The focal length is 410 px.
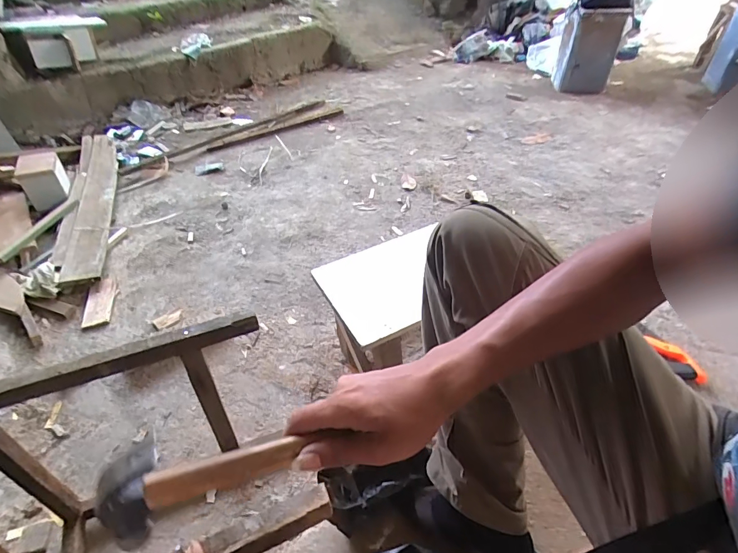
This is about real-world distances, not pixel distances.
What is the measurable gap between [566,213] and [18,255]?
1666mm

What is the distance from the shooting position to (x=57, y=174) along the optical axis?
133.8 cm

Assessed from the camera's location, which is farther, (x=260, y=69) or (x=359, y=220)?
(x=260, y=69)

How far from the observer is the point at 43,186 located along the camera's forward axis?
1.33 meters

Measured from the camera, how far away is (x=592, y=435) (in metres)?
0.38

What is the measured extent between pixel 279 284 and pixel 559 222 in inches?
35.38

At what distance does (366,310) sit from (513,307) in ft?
1.69

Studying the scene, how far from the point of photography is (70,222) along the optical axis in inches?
50.09

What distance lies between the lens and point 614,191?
1436mm

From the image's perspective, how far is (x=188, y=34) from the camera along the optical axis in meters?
2.10

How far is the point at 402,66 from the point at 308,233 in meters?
1.67

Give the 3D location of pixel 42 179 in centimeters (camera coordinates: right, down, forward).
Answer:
(-105.8, -31.3, 131.4)

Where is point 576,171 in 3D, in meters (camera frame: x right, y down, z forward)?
(0.788, -0.398, 1.538)

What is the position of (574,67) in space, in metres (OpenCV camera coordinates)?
(1.177, -1.202, 2.326)

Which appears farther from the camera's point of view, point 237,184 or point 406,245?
point 237,184

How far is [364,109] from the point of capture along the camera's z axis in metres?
2.01

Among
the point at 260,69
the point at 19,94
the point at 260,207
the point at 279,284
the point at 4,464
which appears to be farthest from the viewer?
the point at 260,69

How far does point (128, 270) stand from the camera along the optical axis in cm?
118.1

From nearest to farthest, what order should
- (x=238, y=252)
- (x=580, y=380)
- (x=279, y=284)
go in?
(x=580, y=380)
(x=279, y=284)
(x=238, y=252)

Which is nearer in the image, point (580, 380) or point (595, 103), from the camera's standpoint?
point (580, 380)

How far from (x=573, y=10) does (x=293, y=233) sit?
7.107 feet

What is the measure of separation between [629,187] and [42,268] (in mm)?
1895

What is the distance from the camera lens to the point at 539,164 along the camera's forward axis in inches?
61.60
